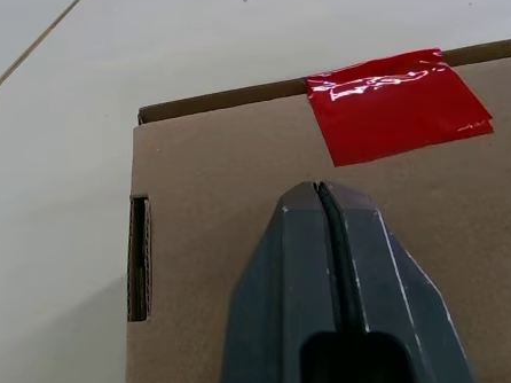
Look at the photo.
1. Which side edge, right or left, could the red tape reach only after the longer sideways trip?
Left
2. Is a left pan the correct fix for the red tape being off-centre?
No
